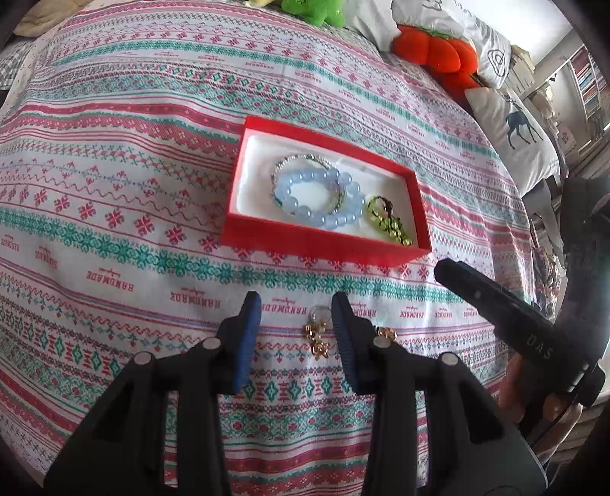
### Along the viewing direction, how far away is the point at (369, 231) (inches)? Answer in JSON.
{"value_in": 7.6}

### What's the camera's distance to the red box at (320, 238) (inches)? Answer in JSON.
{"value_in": 6.4}

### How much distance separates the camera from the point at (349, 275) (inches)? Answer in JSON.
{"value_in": 8.0}

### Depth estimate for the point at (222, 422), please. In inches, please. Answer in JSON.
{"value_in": 4.9}

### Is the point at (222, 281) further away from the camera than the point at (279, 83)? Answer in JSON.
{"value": false}

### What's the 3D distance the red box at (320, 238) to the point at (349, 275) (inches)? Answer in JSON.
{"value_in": 2.4}

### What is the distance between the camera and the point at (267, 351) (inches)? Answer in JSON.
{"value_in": 6.4}

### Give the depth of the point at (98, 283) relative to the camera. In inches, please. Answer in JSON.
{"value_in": 4.9}

